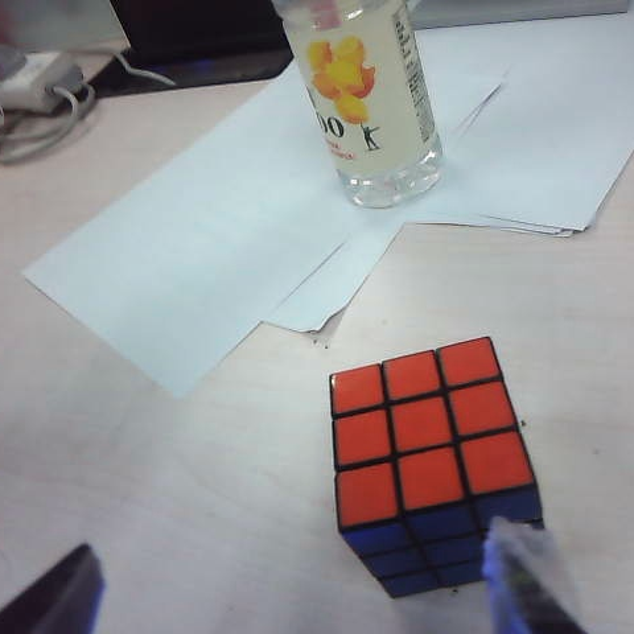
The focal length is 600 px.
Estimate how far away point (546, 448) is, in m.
0.23
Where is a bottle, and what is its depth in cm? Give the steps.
Pixel: (355, 52)
Edges: (314, 109), (421, 70)
Size in the image = √((421 - 314)² + (109 - 70)²) = 114 px
Actual size ≈ 6.0 cm
Distance from the camera = focal length × actual size / size in the image = 600 × 6.0 / 114 = 31.6 cm
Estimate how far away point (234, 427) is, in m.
0.28
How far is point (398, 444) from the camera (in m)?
0.18
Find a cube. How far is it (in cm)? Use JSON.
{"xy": [431, 461], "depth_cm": 17.4}
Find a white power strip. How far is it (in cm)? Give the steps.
Pixel: (27, 91)
Edges: (25, 62), (25, 110)
Size in the image = 110 - 62 = 48 px
Actual size ≈ 4.9 cm
Distance from the camera = focal length × actual size / size in the image = 600 × 4.9 / 48 = 61.2 cm
